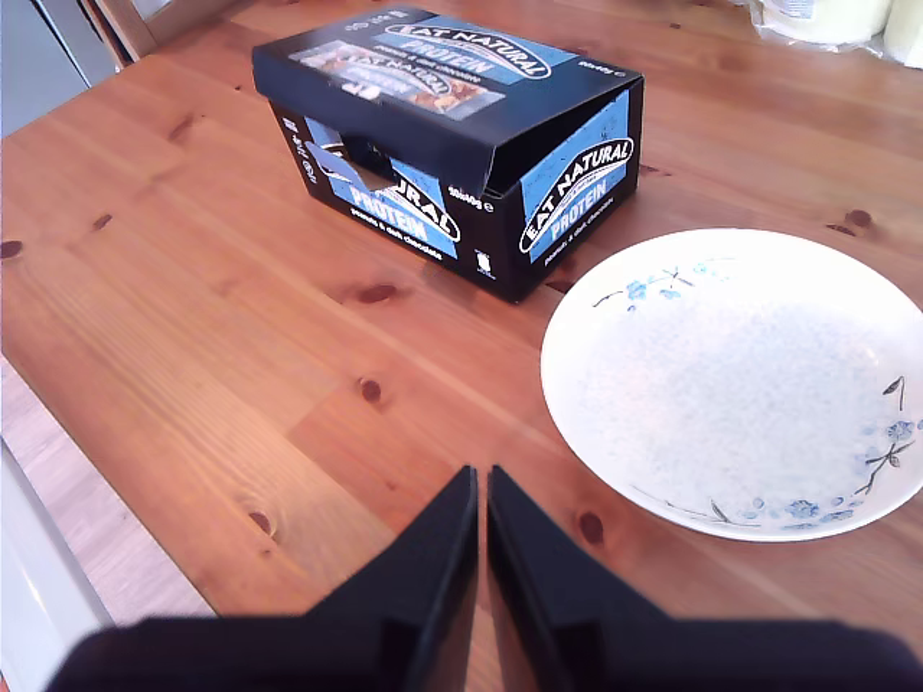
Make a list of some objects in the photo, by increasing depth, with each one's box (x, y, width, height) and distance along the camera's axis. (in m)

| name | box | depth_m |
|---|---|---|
| white plastic container | [0, 444, 111, 248] | 0.351 |
| black protein bar box | [252, 7, 391, 294] | 0.352 |
| white floral plate | [541, 229, 382, 313] | 0.354 |

